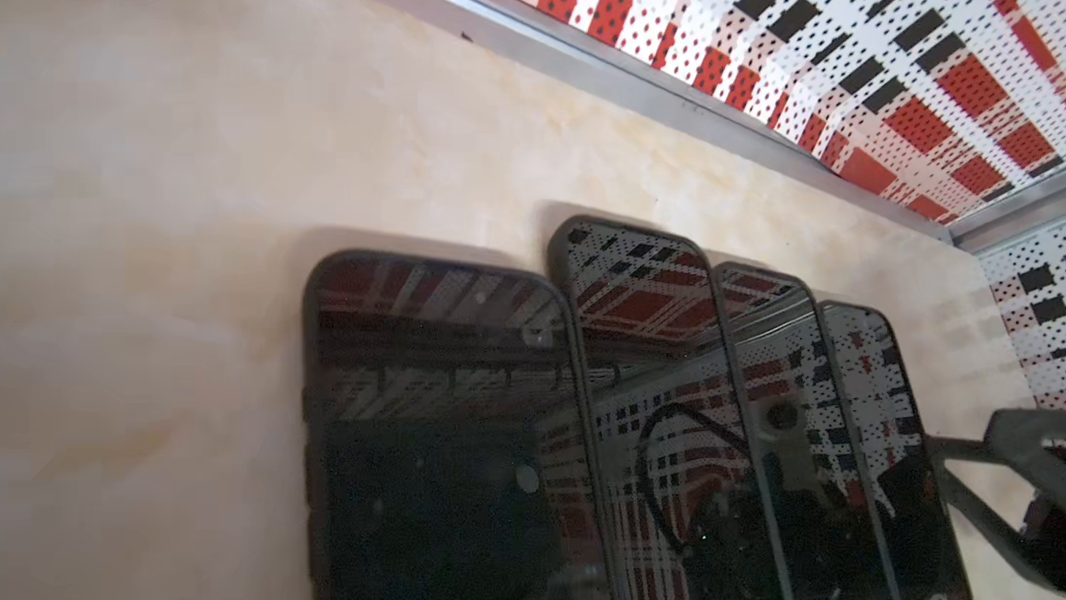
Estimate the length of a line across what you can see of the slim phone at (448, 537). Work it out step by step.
True size ≈ 7.3 cm
Endpoints: (311, 545), (597, 529)
Size in pixels = √((597 - 311)² + (545 - 529)²) = 286 px
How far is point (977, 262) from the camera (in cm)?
46.8
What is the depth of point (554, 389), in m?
0.143
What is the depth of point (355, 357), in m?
0.116
